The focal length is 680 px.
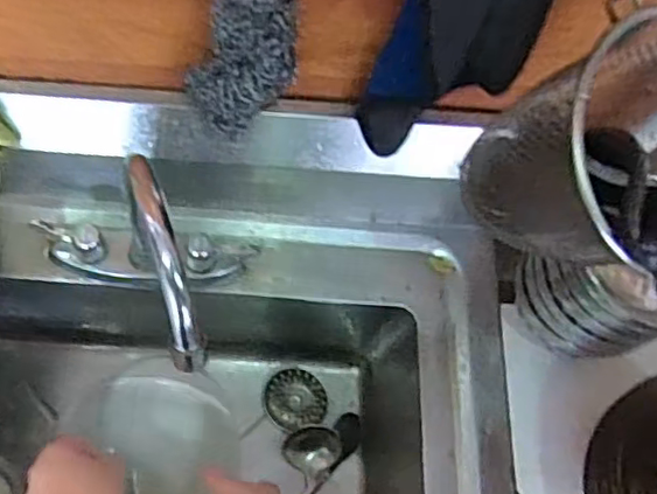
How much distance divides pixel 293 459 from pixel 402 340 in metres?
0.187

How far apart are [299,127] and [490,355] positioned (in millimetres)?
265

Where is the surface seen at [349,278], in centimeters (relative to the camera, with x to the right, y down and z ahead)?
(1.7, 3.2, 66.0)

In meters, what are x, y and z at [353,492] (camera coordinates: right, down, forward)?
(0.027, 0.270, 0.731)

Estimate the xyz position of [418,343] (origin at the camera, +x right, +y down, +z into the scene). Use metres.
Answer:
(0.079, 0.090, 0.634)

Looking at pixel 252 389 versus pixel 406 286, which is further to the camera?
pixel 252 389

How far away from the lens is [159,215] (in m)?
0.399

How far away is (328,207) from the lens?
0.672 metres

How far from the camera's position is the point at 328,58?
542 mm

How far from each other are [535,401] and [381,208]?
0.733ft

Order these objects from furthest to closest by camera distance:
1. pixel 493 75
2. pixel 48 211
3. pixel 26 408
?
pixel 26 408 → pixel 48 211 → pixel 493 75

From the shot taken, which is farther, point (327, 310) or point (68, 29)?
point (327, 310)

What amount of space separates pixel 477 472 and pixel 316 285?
0.714 ft

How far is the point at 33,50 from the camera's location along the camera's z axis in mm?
508

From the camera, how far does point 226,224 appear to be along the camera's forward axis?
63.9 cm

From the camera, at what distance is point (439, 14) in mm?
451

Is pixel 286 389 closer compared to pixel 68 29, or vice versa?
pixel 68 29

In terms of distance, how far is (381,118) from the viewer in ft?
1.845

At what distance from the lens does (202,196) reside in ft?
2.072

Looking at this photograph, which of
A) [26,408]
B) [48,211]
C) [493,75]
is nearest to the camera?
[493,75]

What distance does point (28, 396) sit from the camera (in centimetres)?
70.4

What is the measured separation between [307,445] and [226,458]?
0.121m

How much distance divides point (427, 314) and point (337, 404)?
18.3cm
